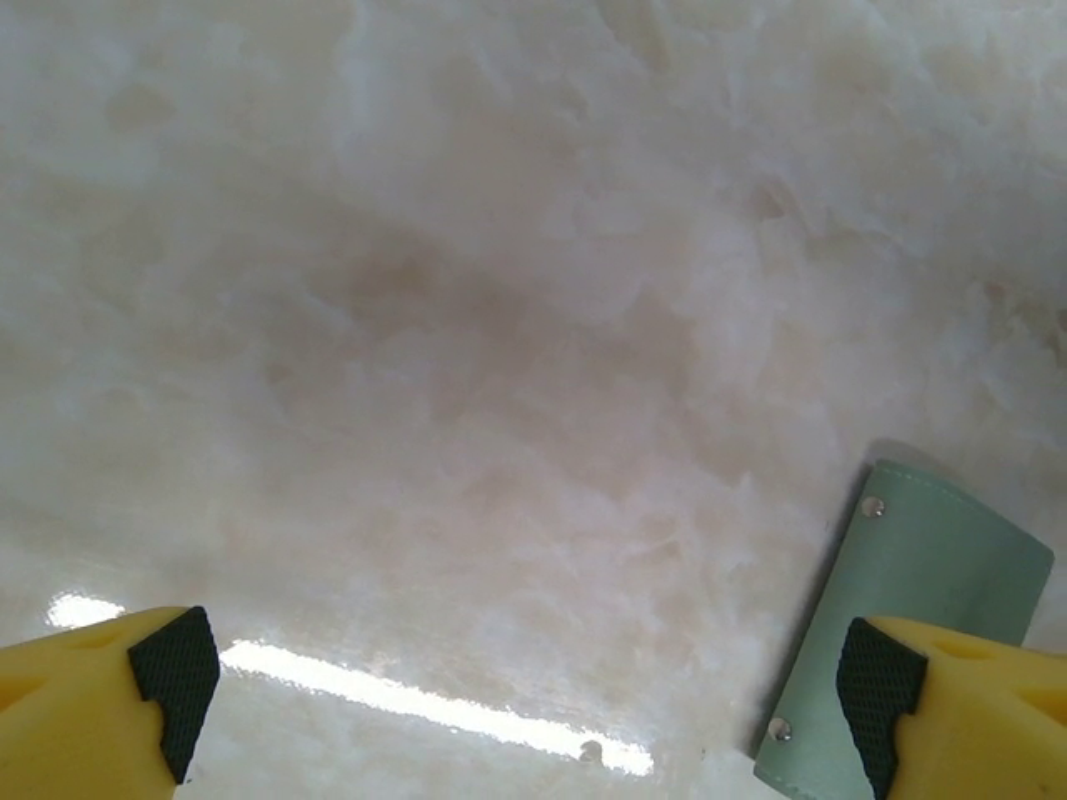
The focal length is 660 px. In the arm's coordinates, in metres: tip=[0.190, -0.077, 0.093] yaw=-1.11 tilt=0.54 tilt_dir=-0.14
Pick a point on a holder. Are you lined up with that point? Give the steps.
Holder: at (934, 575)
Going straight down, the gripper lands at: (427, 531)
Error right in the image ≈ 0.151 m
Error up in the image ≈ -0.019 m
Image right, in the arm's axes = (cos(yaw), sin(yaw)) = (cos(-1.11), sin(-1.11)) = (0.445, -0.896)
Image up, in the arm's axes = (-sin(yaw), cos(yaw)) = (0.896, 0.445)
Move = error right * image right + error up * image up = 0.151 * (0.445, -0.896) + (-0.019) * (0.896, 0.445) = (0.050, -0.144) m
New position = tip + move = (0.190, -0.077) + (0.050, -0.144) = (0.240, -0.221) m
Distance to move = sqrt(0.050^2 + (-0.144)^2) = 0.152 m
Lined up (within 0.02 m)? 0.152 >= 0.02, so no
